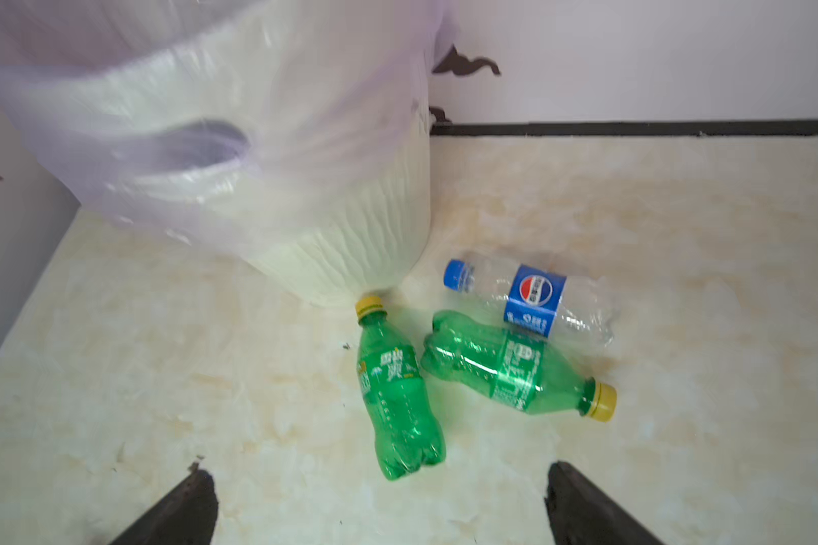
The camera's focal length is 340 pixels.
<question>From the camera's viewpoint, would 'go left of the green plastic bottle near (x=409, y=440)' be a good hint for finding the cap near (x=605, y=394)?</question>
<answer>No</answer>
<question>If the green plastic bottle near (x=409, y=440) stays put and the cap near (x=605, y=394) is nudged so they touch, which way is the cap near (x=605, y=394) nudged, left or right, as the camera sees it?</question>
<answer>Left</answer>
